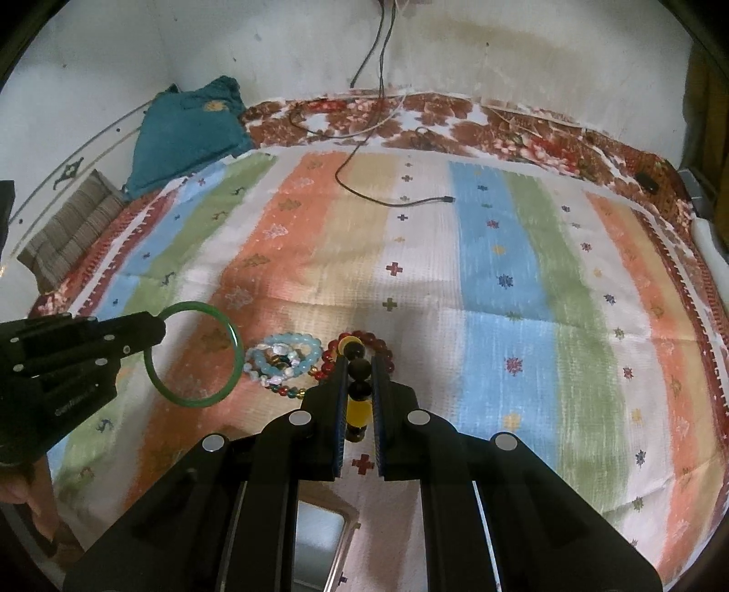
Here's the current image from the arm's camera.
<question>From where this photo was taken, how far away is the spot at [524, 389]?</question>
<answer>23.7 cm</answer>
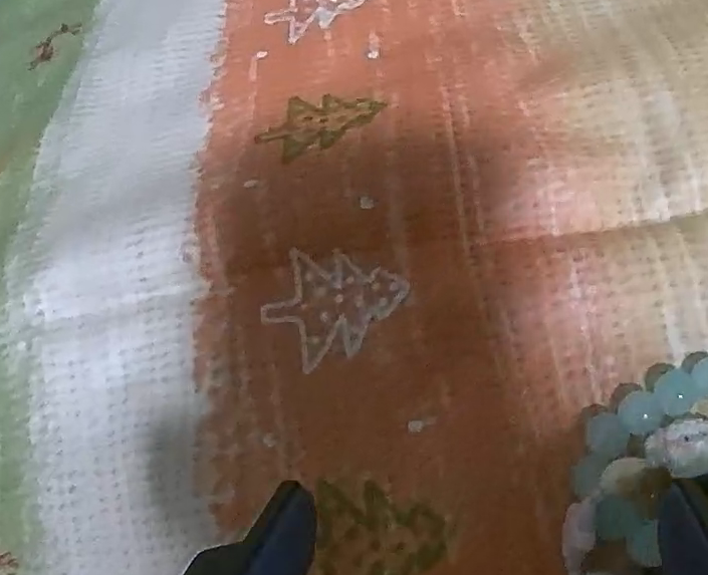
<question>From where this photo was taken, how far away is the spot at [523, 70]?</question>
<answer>18.9 cm</answer>
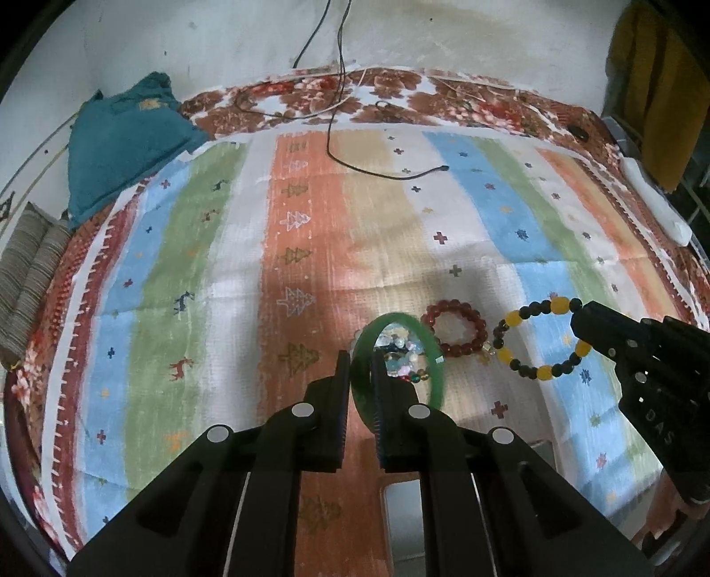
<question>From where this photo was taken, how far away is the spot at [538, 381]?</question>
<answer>24.1 cm</answer>
